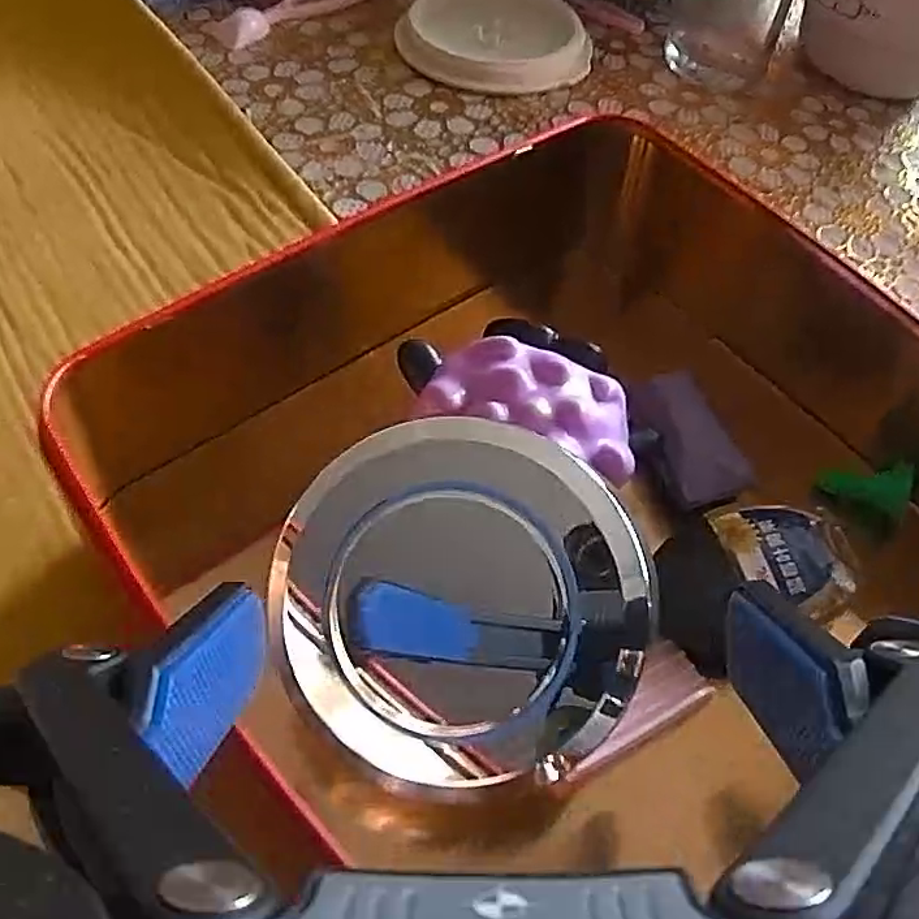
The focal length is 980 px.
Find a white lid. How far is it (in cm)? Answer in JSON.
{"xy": [495, 34], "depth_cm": 39.7}
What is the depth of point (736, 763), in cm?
21.1
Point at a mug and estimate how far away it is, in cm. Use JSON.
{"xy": [892, 1], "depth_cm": 36.5}
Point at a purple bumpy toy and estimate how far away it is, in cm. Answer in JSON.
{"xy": [534, 398], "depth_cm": 20.7}
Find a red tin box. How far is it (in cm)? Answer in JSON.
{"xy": [91, 398], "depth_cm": 20.1}
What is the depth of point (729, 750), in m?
0.214
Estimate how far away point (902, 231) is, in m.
0.350
